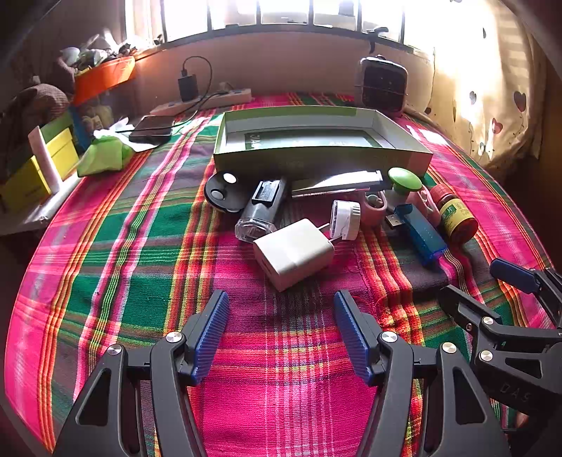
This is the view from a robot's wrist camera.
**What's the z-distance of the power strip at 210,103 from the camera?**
Its depth is about 41.8cm.

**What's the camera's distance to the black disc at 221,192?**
About 16.6cm from the camera.

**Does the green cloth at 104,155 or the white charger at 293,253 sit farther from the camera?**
Probably the green cloth.

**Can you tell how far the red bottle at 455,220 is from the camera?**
I'd estimate 13.8cm.

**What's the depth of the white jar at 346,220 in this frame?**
It's 13.9cm away.

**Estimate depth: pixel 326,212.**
Estimated at 17.6cm.

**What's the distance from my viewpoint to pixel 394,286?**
12.6cm from the camera.

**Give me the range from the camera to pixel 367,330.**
Estimated at 7.8cm.

